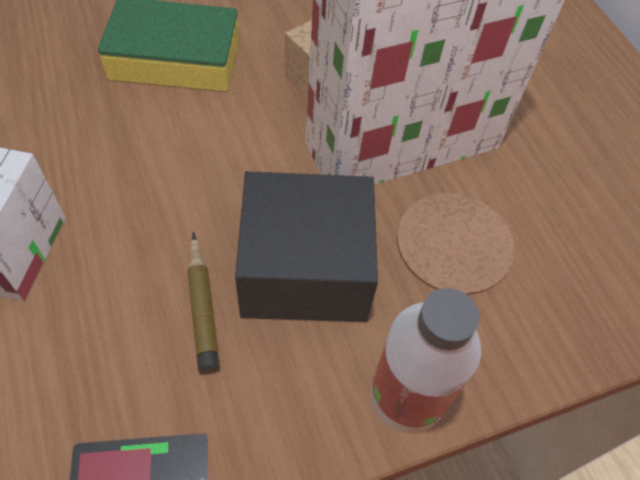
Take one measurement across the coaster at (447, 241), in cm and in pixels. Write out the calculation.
Actual span: about 9.3 cm
Opposite edges: (397, 233), (513, 252)
Span in pixels = sqrt((513 - 397)^2 + (252 - 233)^2) = 118 px
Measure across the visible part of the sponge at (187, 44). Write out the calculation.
Actual span: about 11.7 cm
Opposite edges: (102, 36), (236, 50)
Span in pixels = sqrt((236 - 102)^2 + (50 - 36)^2) = 135 px
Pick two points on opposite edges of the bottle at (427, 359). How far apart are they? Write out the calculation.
Actual span: about 4.9 cm
Opposite edges: (385, 344), (470, 375)
Span in pixels = sqrt((470 - 385)^2 + (375 - 344)^2) = 90 px
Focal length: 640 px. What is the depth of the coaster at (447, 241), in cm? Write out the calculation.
Depth = focal length * actual span / span in pixels = 640 * 9.3 / 118 = 50.4 cm
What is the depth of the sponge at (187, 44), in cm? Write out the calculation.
Depth = focal length * actual span / span in pixels = 640 * 11.7 / 135 = 55.5 cm
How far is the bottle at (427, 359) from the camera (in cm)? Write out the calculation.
Depth = focal length * actual span / span in pixels = 640 * 4.9 / 90 = 34.8 cm
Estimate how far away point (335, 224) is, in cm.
43.7
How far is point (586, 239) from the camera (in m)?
0.518
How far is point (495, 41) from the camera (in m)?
0.440
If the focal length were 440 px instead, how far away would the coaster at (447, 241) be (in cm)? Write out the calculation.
Depth = focal length * actual span / span in pixels = 440 * 9.3 / 118 = 34.7 cm
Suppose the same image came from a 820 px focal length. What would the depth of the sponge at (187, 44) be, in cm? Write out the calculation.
Depth = focal length * actual span / span in pixels = 820 * 11.7 / 135 = 71.1 cm
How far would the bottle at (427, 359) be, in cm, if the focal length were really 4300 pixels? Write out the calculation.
Depth = focal length * actual span / span in pixels = 4300 * 4.9 / 90 = 234.1 cm
